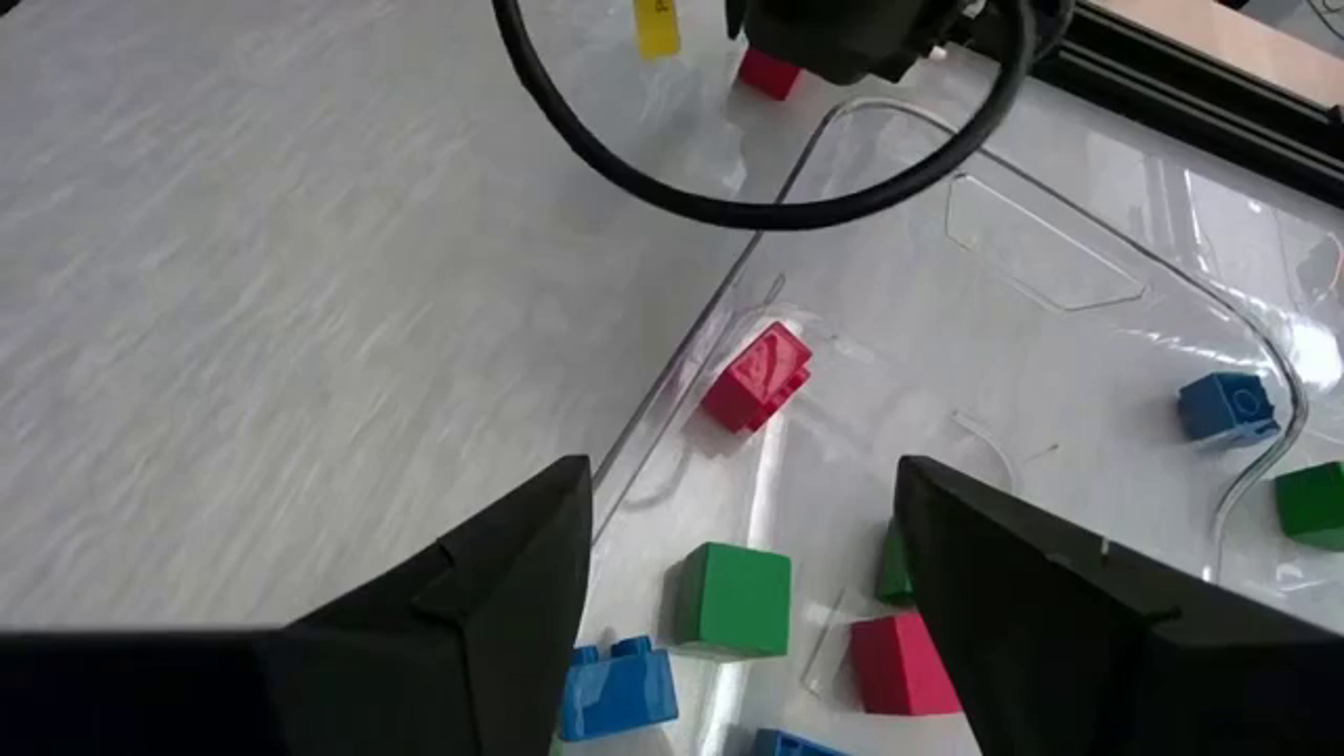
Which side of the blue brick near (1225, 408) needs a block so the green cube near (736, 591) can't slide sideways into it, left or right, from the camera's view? left
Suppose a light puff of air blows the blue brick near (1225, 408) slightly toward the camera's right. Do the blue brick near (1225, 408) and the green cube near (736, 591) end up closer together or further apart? further apart
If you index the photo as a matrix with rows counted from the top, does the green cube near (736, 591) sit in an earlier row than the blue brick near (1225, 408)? no
